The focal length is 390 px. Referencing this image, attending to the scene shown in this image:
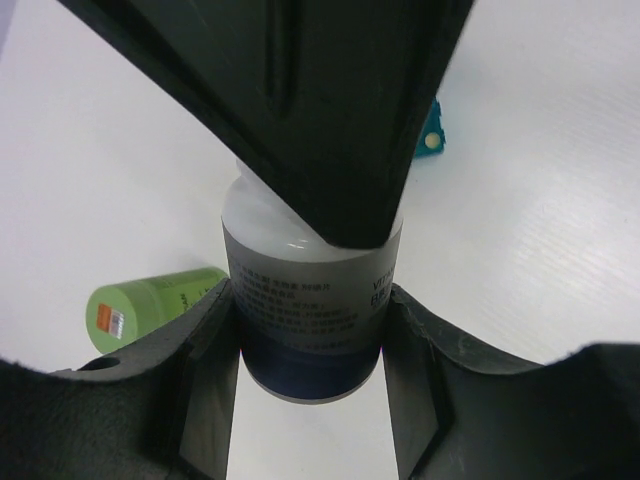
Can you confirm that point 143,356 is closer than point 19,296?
Yes

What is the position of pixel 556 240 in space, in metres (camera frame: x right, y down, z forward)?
(0.146, -0.001, 0.242)

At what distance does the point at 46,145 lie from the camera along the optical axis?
43.3 cm

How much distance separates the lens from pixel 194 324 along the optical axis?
9.9 cm

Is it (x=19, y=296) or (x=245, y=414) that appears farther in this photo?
(x=19, y=296)

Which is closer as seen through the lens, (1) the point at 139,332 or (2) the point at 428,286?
(1) the point at 139,332

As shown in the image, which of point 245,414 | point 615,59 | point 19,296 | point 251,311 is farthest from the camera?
point 19,296

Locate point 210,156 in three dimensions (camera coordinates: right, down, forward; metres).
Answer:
(-0.097, -0.075, 0.343)

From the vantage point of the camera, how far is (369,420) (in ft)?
0.98

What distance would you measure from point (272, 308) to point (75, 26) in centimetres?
45.7

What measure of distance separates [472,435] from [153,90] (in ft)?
1.29

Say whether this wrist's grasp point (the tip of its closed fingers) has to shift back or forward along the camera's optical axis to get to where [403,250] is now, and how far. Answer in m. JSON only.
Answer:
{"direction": "forward", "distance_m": 0.131}

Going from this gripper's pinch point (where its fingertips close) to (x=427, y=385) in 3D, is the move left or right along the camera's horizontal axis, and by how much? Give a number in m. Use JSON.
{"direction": "right", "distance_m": 0.026}

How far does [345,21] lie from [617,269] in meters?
0.25

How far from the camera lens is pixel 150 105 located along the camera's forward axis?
368 millimetres

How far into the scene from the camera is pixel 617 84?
22.5cm

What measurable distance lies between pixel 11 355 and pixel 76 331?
13.3 cm

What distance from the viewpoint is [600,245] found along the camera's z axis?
0.23 metres

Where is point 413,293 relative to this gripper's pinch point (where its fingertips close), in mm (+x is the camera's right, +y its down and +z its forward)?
(69, 18, 130)

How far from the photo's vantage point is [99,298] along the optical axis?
25.9 centimetres

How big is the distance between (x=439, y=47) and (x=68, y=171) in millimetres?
470

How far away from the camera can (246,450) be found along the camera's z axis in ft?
1.14

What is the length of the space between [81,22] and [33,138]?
142 millimetres

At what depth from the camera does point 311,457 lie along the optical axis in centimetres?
32.0

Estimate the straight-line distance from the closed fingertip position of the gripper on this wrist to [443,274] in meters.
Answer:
0.15

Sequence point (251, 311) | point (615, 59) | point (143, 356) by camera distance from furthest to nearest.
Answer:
point (615, 59) → point (251, 311) → point (143, 356)

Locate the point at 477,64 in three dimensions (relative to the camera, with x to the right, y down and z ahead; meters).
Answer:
(0.102, -0.116, 0.254)
